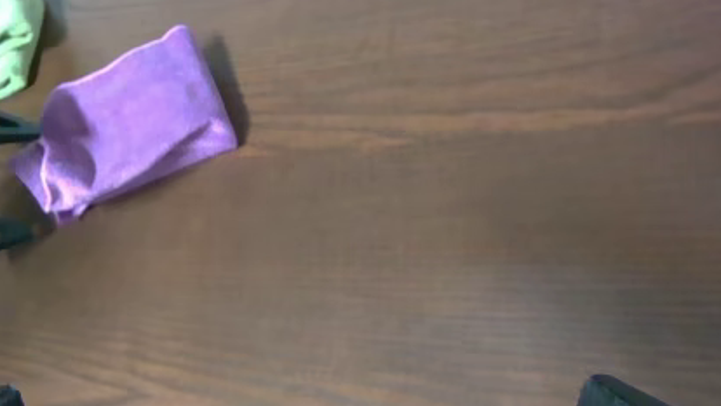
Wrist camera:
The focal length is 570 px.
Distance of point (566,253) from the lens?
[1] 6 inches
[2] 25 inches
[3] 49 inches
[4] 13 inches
[4]
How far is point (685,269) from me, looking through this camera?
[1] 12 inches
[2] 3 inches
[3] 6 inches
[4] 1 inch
[1]
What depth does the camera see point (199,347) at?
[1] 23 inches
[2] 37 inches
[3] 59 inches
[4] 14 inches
[4]
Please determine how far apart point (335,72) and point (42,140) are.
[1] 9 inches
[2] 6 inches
[1]
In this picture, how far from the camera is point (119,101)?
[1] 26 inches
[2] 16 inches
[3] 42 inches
[2]
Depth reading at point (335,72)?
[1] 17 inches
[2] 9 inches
[1]
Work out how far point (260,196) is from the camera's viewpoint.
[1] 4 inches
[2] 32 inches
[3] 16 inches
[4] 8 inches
[3]
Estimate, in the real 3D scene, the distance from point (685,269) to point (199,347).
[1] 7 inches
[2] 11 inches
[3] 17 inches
[2]
